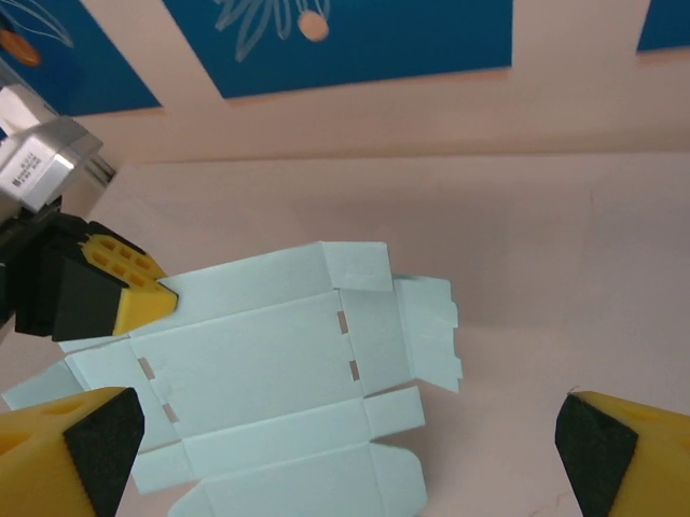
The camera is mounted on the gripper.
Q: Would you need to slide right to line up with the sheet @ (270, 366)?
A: Nope
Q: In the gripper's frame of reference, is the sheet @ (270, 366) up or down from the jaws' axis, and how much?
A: 133 mm down
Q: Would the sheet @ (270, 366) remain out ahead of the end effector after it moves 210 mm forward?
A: Nope
